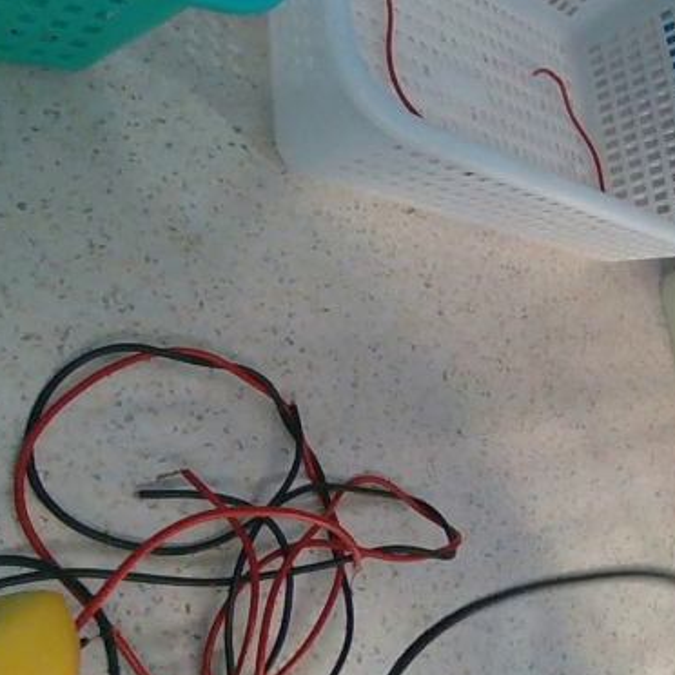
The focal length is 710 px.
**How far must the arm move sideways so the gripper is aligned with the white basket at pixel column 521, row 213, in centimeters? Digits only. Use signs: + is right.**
+5.2

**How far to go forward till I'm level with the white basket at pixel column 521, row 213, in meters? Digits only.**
0.312

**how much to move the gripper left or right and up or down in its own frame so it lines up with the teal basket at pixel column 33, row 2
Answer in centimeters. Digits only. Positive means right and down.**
(-12.6, -7.7)

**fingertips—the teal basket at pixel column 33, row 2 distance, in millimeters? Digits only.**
235

